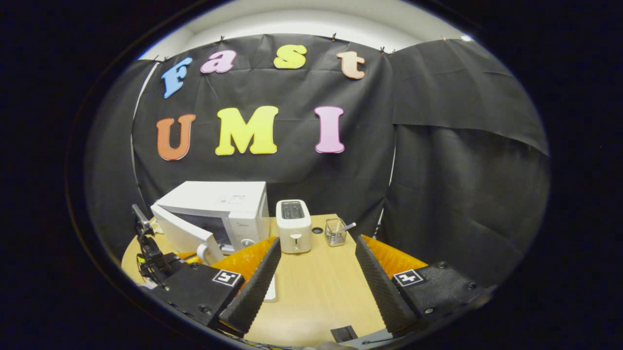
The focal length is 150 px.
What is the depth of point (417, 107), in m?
0.620
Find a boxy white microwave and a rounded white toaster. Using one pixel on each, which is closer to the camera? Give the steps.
Boxy white microwave: at (221, 214), depth: about 39.5 cm
Rounded white toaster: at (293, 226), depth: about 50.6 cm
Comparison: 39.5 < 50.6
Closer to the camera: boxy white microwave
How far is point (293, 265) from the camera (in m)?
0.476
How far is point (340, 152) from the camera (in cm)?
87.5
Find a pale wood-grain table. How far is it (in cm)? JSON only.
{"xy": [316, 291], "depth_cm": 36.1}
